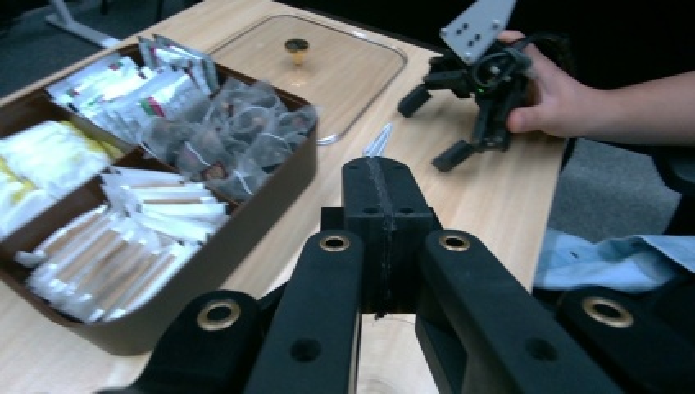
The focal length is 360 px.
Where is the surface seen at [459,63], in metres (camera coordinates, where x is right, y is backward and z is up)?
(0.115, -0.363, 0.137)

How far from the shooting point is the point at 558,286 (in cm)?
36.9

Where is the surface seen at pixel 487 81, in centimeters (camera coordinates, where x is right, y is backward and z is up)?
(13.0, -33.0, 10.8)

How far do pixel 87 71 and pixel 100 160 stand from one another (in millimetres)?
106

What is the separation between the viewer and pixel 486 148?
34.7 cm

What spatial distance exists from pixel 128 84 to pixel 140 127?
6.3 centimetres

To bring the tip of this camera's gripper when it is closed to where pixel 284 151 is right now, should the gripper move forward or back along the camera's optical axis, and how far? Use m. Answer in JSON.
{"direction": "forward", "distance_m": 0.192}

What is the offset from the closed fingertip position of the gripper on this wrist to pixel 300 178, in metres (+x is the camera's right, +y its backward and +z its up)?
(-0.048, -0.222, 0.013)

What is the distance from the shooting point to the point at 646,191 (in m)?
1.25

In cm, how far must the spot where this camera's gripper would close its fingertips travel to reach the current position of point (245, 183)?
19.2

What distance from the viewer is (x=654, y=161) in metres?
0.40

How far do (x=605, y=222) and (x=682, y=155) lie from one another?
0.93 meters

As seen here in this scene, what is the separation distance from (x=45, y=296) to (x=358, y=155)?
285 millimetres

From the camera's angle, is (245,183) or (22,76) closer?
(245,183)

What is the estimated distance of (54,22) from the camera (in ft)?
5.41

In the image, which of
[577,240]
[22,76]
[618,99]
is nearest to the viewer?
[618,99]

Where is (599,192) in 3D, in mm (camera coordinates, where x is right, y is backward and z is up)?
(880, -1237, 16)

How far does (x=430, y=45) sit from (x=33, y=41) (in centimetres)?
193.4

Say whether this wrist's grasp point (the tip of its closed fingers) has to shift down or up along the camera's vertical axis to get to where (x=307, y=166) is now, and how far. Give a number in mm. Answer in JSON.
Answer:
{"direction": "up", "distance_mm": 24}

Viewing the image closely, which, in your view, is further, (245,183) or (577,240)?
(577,240)

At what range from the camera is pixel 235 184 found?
0.28 m

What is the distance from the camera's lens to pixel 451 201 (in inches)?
14.07

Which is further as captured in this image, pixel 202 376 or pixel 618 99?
pixel 618 99

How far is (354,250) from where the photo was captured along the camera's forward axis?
7.5 centimetres

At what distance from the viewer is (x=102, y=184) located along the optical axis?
0.948 feet

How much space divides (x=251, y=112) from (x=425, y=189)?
0.610 feet

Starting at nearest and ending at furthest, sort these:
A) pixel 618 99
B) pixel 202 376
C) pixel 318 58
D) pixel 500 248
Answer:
pixel 202 376 < pixel 500 248 < pixel 618 99 < pixel 318 58
